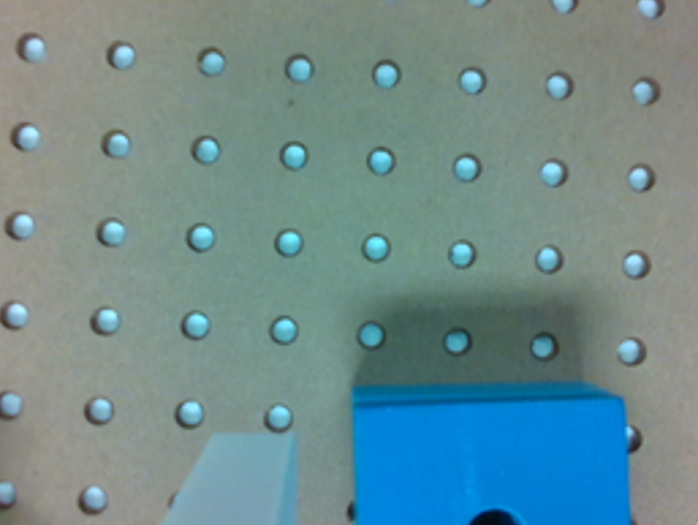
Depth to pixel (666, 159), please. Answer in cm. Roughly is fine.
About 24 centimeters.

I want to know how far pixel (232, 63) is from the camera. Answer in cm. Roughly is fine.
About 24 centimeters.

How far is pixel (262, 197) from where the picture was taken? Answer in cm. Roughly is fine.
About 24 centimeters.

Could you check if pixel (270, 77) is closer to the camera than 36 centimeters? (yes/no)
Yes.

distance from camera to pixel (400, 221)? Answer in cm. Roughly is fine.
About 24 centimeters.

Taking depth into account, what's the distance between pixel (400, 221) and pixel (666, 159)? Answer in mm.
About 79 millimeters.

